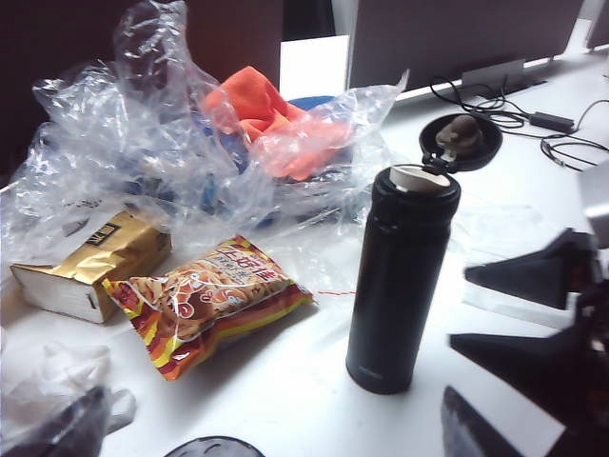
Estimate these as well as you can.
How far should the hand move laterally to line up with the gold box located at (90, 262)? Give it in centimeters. 21.7 to the left
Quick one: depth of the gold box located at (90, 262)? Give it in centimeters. 43.7
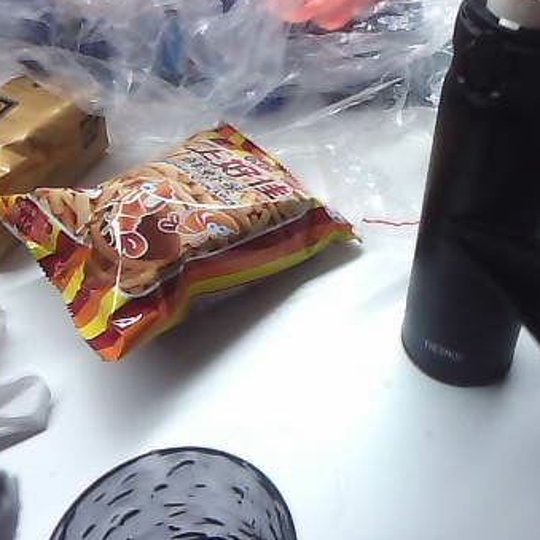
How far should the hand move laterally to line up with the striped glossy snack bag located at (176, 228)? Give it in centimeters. 8.7 to the left
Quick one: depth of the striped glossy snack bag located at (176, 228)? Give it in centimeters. 37.8
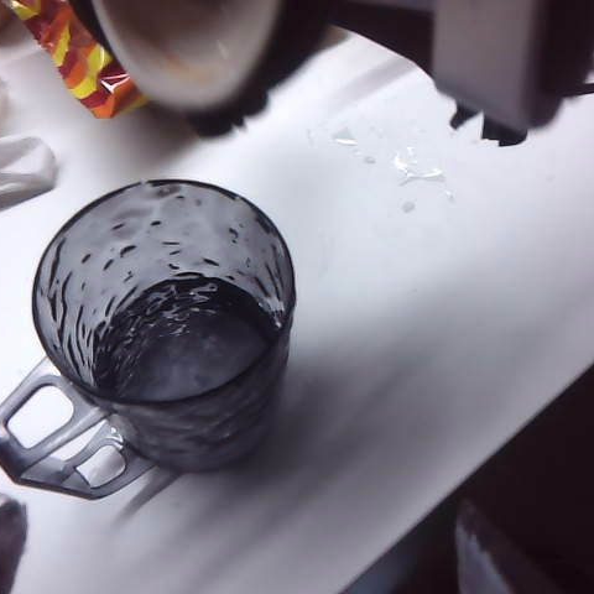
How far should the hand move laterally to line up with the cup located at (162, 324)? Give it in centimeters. 4.7 to the left
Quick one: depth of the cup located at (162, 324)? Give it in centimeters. 24.2
